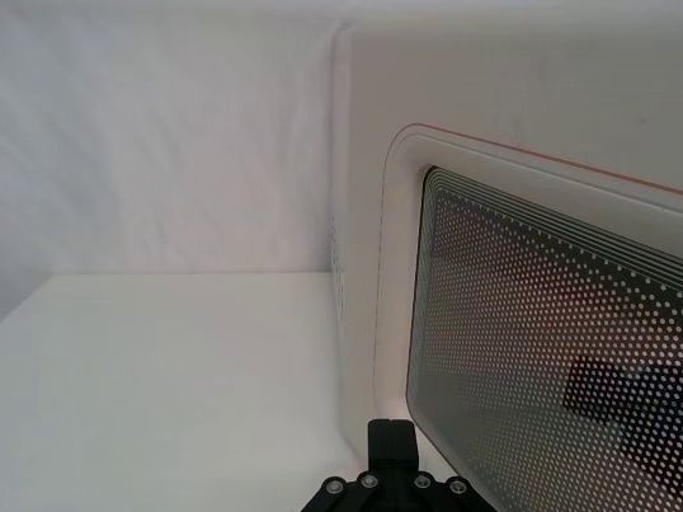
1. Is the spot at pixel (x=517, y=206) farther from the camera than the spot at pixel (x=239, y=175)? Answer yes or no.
No
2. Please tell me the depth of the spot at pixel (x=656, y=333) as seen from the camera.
12.4 cm
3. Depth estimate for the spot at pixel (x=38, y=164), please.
51.7 cm
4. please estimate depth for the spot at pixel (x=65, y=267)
56.4 cm
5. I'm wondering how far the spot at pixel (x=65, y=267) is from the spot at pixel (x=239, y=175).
22.1 cm
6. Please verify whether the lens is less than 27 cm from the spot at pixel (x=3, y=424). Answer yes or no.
No
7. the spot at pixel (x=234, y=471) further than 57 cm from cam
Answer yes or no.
No
